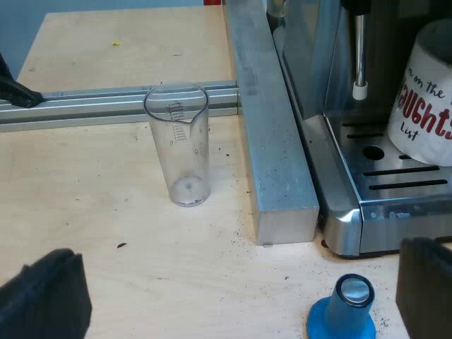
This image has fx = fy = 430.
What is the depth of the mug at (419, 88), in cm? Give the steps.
True size ≈ 10.4 cm
Opposite edges: (419, 32), (419, 161)
Size in pixels = 161 − 32 = 129 px
Depth = focal length × true size ÷ size in pixels = 430 × 10.4 ÷ 129 = 34.7 cm
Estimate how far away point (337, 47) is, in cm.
36.4
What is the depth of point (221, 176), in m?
0.43
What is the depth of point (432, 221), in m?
0.34
